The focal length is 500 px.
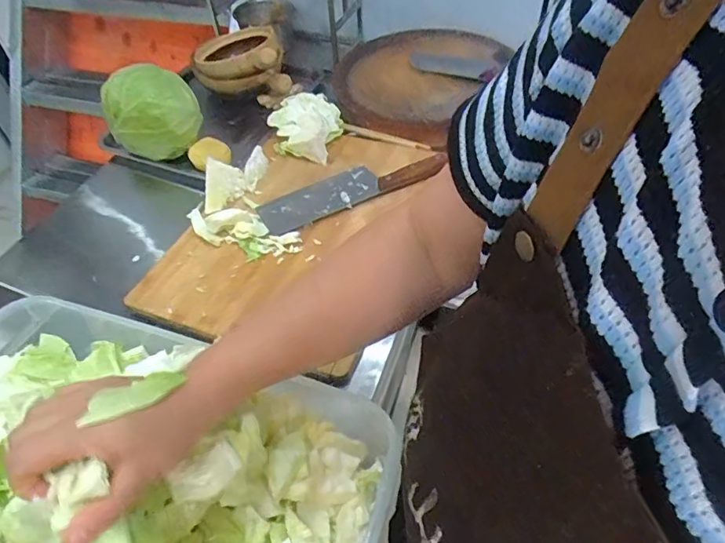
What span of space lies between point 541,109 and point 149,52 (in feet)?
4.78

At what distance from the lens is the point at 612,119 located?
205 millimetres

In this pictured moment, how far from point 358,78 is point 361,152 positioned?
21.8 cm

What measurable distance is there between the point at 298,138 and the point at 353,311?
0.54m

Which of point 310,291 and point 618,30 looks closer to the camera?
point 618,30

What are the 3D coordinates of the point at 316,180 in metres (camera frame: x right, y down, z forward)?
(-0.077, -0.154, 0.848)

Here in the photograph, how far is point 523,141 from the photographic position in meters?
0.26

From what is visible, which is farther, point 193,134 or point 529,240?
point 193,134

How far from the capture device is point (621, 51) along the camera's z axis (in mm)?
205

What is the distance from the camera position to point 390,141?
2.940 feet

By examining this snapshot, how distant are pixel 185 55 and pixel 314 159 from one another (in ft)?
2.90

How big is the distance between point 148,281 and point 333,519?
1.377ft

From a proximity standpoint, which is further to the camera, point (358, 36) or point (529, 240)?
point (358, 36)

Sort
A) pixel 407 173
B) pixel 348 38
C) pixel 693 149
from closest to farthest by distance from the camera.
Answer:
pixel 693 149, pixel 407 173, pixel 348 38

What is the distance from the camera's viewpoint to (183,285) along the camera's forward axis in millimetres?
679

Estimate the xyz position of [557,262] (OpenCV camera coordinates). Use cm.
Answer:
(8.6, -0.4, 22.1)

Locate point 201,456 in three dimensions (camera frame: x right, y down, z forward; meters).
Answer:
(-0.120, 0.137, 0.374)

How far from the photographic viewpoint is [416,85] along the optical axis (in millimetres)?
998

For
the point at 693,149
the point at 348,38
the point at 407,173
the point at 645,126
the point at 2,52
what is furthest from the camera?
the point at 2,52

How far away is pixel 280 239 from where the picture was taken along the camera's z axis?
2.371 ft

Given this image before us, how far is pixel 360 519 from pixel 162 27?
49.95 inches

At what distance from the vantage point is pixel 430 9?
1076 millimetres

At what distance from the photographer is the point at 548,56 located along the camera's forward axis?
247 mm
